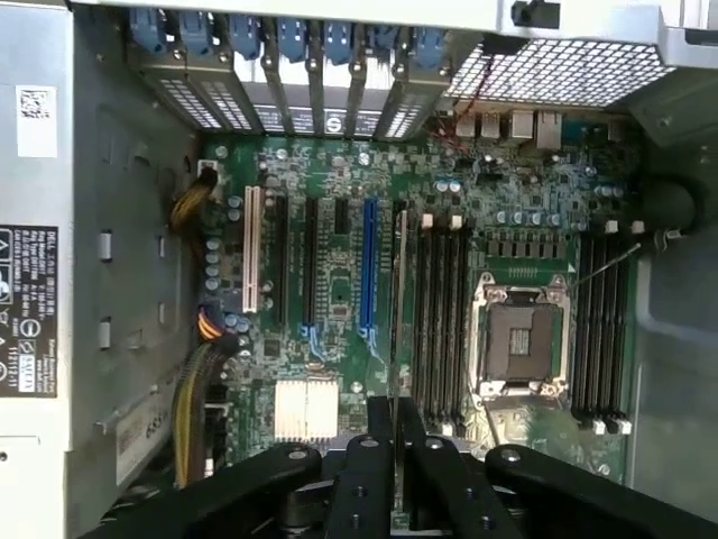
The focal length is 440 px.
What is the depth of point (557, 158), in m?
0.314
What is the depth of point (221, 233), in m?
0.309
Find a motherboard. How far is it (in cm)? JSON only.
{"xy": [375, 268], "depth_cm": 31.9}
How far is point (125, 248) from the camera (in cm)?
20.6
